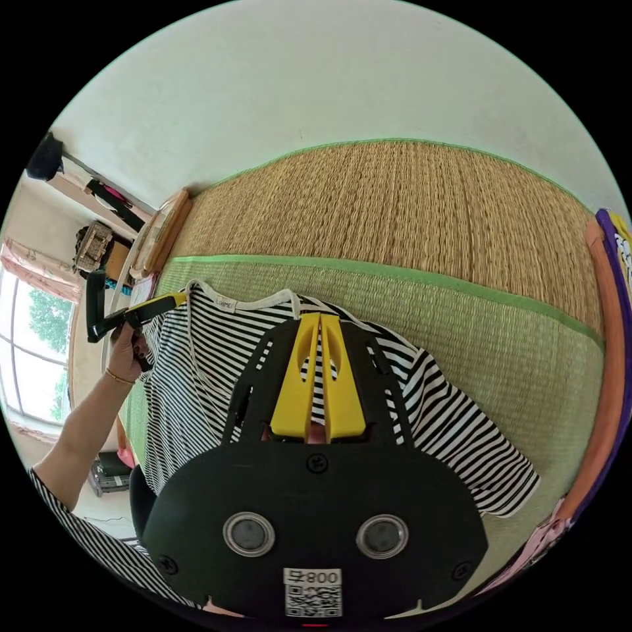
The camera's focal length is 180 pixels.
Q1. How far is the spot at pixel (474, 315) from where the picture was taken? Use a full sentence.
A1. The camera sees the spot at pixel (474, 315) at a depth of 15.9 centimetres.

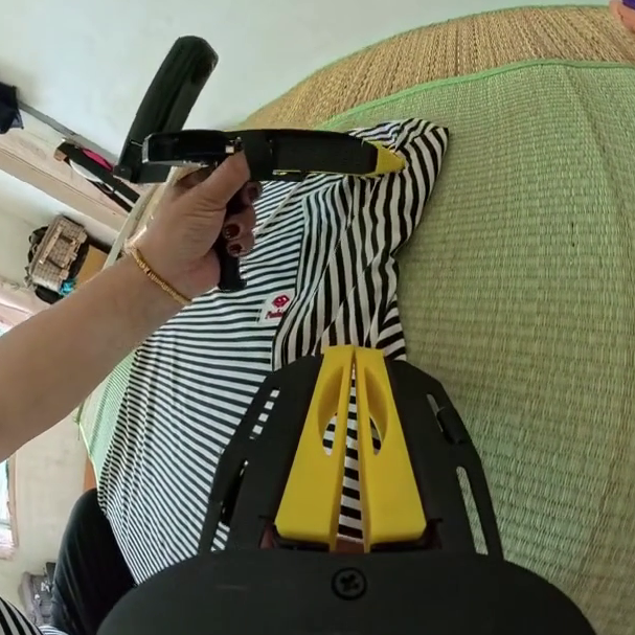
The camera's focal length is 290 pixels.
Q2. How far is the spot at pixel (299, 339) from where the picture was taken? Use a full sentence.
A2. The camera sees the spot at pixel (299, 339) at a depth of 24.4 centimetres.

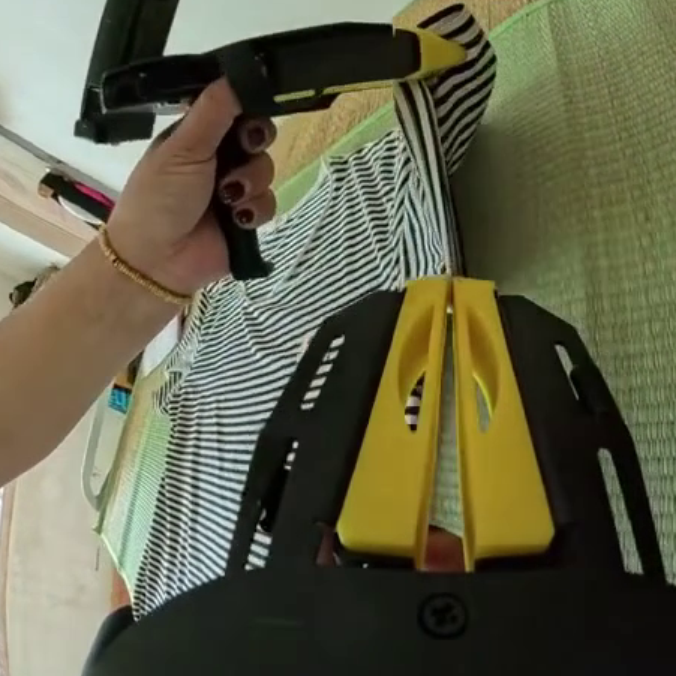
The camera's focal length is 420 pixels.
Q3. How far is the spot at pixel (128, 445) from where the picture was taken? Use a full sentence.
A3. The camera sees the spot at pixel (128, 445) at a depth of 118.3 centimetres.

